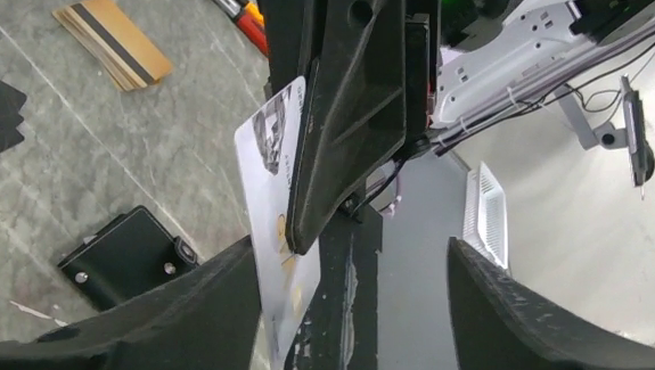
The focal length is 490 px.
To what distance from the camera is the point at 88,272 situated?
1.127 ft

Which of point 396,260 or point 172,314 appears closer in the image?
point 172,314

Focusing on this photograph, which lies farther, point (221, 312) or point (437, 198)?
point (437, 198)

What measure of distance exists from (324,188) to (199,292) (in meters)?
0.079

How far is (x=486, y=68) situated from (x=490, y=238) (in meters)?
0.458

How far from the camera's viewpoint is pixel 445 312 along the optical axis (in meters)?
0.717

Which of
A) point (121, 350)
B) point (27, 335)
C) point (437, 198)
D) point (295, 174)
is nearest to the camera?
point (121, 350)

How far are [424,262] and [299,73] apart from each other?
61.2 centimetres

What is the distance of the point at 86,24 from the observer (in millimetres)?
442

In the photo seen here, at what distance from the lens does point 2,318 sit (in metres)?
0.308

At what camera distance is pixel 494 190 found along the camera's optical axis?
1061mm

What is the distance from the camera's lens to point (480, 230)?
0.903 metres

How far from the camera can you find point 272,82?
170 millimetres

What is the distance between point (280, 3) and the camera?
0.555 ft

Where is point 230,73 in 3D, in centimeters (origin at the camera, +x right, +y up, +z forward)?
(-11.2, 13.1, 59.3)

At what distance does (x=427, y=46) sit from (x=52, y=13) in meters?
0.377

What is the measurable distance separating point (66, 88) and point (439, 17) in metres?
0.335

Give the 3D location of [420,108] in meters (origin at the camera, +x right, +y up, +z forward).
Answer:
(0.040, 0.033, 0.207)

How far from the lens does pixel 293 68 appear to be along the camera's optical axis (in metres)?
0.169

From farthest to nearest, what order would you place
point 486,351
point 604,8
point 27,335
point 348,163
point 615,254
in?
1. point 615,254
2. point 604,8
3. point 27,335
4. point 348,163
5. point 486,351

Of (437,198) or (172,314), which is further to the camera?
(437,198)

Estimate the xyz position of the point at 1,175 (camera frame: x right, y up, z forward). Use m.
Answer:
(-0.214, 0.006, 0.346)

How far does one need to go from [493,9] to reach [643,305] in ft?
6.931
